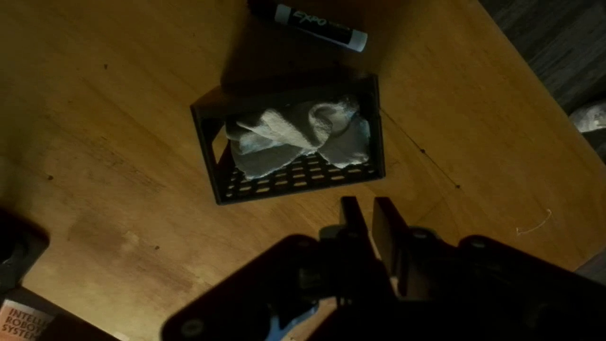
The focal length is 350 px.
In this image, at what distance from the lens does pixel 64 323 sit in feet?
2.712

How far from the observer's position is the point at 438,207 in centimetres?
43.8

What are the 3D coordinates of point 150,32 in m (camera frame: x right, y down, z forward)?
(-0.153, -0.139, 0.345)

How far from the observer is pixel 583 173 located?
17.12 inches

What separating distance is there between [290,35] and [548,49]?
1.324m

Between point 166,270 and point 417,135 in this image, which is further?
point 166,270

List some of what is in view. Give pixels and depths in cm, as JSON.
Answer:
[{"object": "black-and-white cylindrical EXPO marker", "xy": [319, 26], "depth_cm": 33.9}]

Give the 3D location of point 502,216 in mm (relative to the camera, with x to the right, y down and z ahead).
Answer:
(256, 57, 449)

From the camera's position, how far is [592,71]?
51.71 inches

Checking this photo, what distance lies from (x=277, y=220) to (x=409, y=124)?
19.4 cm

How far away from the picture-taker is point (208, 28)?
34.8 centimetres

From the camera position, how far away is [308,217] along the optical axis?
0.429 metres

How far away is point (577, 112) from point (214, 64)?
1.540 metres

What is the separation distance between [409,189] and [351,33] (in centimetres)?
19.7

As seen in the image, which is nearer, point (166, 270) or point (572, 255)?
point (166, 270)

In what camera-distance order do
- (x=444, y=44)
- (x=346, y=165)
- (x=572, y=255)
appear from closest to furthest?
(x=346, y=165)
(x=444, y=44)
(x=572, y=255)

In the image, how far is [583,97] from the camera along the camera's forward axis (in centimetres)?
134.7

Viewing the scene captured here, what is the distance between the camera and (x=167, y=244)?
427 millimetres
